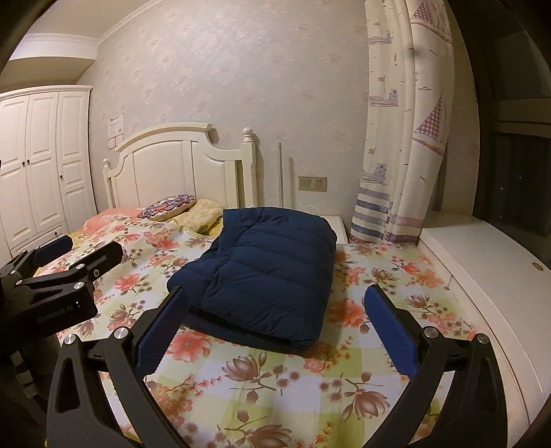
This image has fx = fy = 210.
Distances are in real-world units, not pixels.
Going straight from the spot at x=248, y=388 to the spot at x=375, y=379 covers 175 millimeters.
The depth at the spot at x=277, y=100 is 1128 millimeters.
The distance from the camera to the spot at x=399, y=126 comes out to 715 millimeters.
